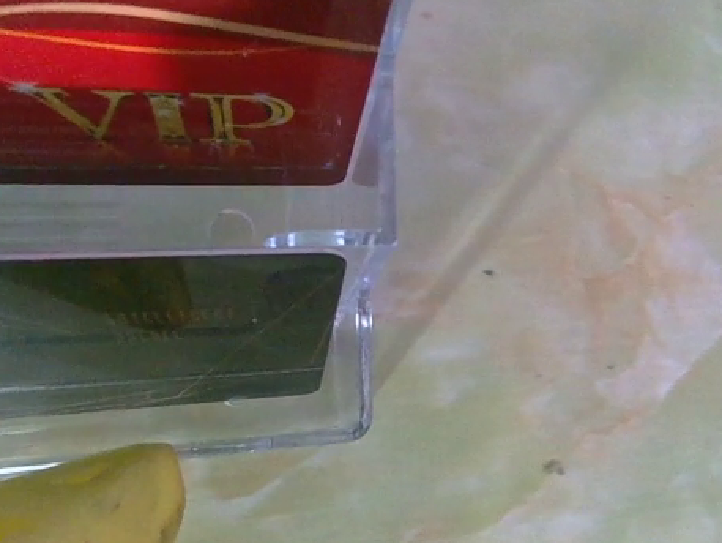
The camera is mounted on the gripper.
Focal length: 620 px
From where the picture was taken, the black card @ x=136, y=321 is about 7.4 cm away.
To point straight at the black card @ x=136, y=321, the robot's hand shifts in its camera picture up.
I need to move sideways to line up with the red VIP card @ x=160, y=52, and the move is 3.0 cm left.
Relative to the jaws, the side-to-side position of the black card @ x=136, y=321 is 4.0 cm left.
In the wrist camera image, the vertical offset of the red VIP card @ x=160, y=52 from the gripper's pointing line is 6.3 cm up.
